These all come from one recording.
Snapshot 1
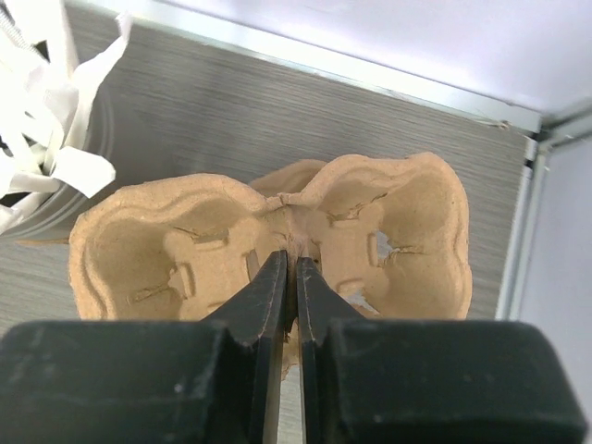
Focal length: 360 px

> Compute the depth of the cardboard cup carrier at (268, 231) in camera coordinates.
15.8 cm
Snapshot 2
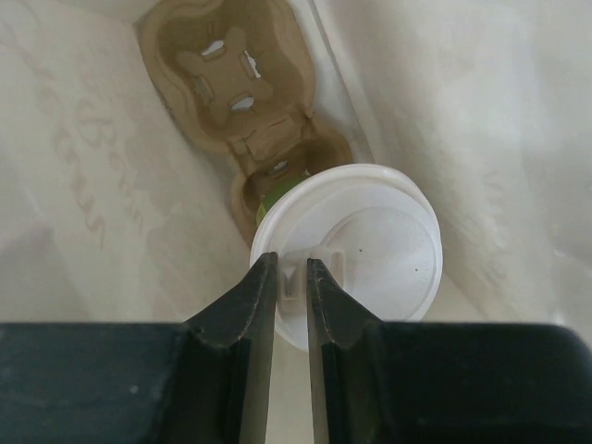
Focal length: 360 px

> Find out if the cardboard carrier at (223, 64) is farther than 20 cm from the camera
yes
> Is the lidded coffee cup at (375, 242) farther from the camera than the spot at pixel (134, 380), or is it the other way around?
the lidded coffee cup at (375, 242)
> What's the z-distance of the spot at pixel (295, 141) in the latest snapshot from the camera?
26.0 cm
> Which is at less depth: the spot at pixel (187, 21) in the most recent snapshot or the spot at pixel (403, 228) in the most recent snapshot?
the spot at pixel (403, 228) in the most recent snapshot
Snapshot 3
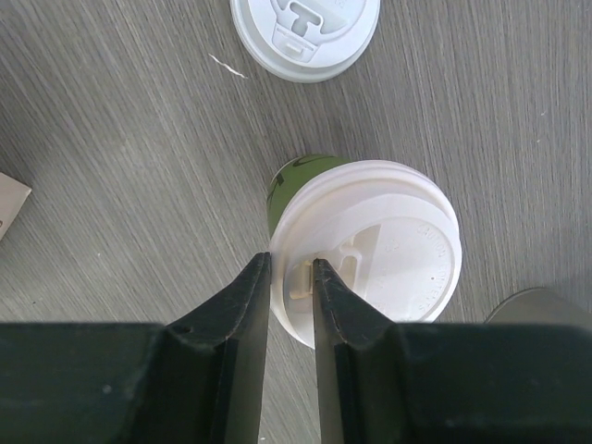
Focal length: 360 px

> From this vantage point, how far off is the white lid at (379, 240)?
13.8 cm
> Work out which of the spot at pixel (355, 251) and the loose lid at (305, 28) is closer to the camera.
the spot at pixel (355, 251)
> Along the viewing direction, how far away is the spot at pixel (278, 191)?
21.8 cm
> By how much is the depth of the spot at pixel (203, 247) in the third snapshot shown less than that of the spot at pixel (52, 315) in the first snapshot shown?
4.1 cm
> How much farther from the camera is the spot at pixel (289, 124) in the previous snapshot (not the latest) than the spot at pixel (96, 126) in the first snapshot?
9.1 cm
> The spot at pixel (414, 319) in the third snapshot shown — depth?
15.9 cm
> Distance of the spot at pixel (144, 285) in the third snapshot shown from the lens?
25.2 cm
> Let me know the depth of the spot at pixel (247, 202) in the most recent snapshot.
24.9 cm
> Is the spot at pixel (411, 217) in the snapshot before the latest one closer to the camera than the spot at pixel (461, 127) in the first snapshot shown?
yes
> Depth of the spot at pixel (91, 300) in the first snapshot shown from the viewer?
16.4 cm
